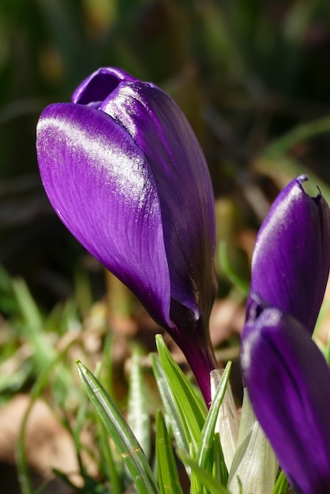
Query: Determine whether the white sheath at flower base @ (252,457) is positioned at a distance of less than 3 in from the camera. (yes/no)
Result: no
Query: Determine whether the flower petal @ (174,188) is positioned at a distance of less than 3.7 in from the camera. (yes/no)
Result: no
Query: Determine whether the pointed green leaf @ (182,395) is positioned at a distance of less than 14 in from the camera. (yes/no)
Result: yes
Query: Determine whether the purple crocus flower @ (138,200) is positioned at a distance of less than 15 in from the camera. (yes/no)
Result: yes
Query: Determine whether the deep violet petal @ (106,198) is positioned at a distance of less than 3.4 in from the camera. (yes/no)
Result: no
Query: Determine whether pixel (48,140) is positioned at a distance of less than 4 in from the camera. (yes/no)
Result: no
